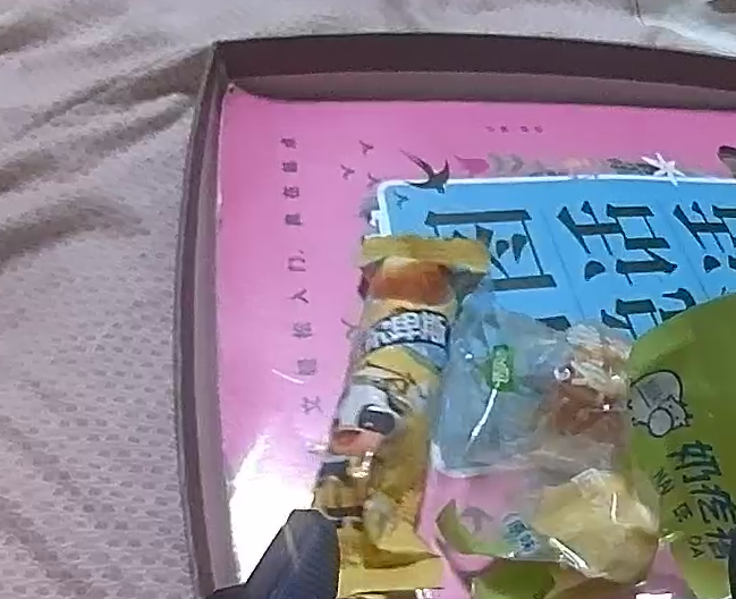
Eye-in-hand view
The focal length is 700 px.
How far off is the spot at pixel (578, 170) from whoever took this picture, in inches? Just the number.
Answer:
10.4
Quick one: the spot at pixel (57, 49) nearer the lens than the spot at pixel (33, 221)?
Answer:
no
Compute the depth of the spot at pixel (456, 342) in camera coordinates. Measure in inches. Just the number.
Answer:
7.2
